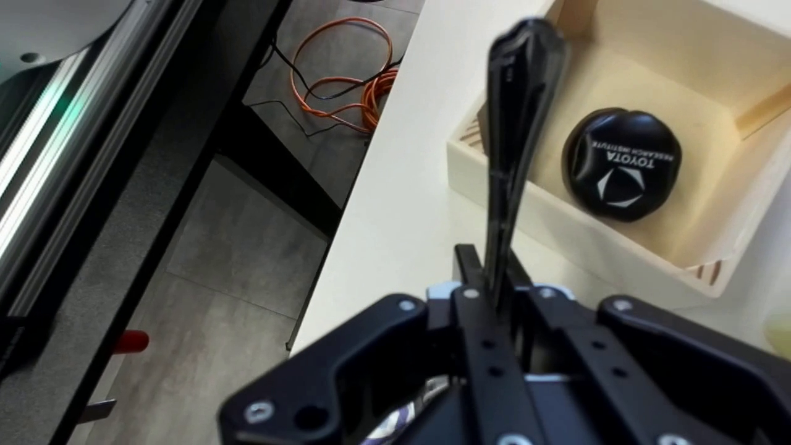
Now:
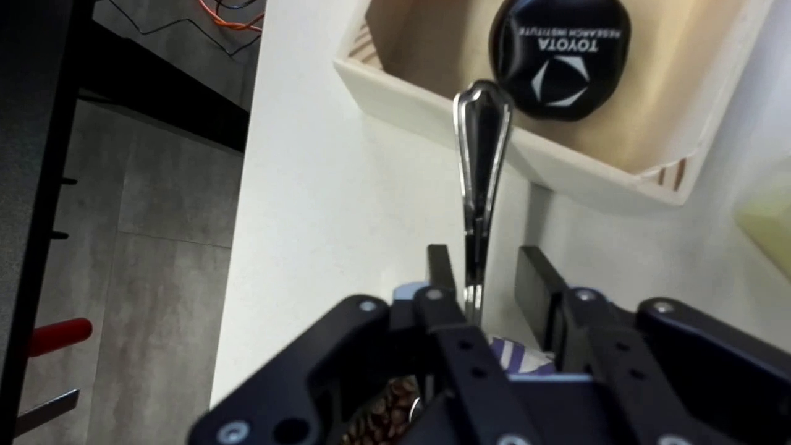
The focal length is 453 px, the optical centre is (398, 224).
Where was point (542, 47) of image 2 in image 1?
[609, 158]
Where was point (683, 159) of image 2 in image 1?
[719, 261]
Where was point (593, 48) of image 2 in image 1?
[650, 165]
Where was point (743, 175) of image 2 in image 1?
[775, 297]
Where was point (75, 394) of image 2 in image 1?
[110, 404]
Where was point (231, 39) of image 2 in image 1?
[312, 123]
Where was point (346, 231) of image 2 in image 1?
[418, 281]
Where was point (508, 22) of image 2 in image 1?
[584, 136]
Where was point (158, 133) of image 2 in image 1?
[227, 190]
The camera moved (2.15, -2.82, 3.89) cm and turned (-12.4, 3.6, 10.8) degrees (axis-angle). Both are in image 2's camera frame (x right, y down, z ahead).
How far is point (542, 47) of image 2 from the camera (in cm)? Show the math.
In image 1: (609, 158)
Lens distortion: small
Without the rotation = (609, 158) rotated by (12.4, -3.6, -10.8) degrees = (562, 18)
Parallax in y = 18 − 47 = -29 px
Pixels from centre = 18 − 224 = -206 px
Depth = (focal length × move down − pixels from centre × move ahead) ÷ parallax = (453 × (-2.82) − (-206) × 3.89) ÷ (-29) = (-1277.46 − (-801.34)) ÷ (-29) = -476.12 ÷ (-29) = 16.4 cm
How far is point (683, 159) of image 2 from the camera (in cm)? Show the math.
In image 1: (719, 261)
Lens distortion: small
Without the rotation = (719, 261) rotated by (12.4, -3.6, -10.8) degrees = (676, 106)
Parallax in y = 106 − 159 = -53 px
Pixels from centre = 106 − 224 = -118 px
Depth = (focal length × move down − pixels from centre × move ahead) ÷ parallax = (453 × (-2.82) − (-118) × 3.89) ÷ (-53) = (-1277.46 − (-459.02)) ÷ (-53) = -818.44 ÷ (-53) = 15.4 cm
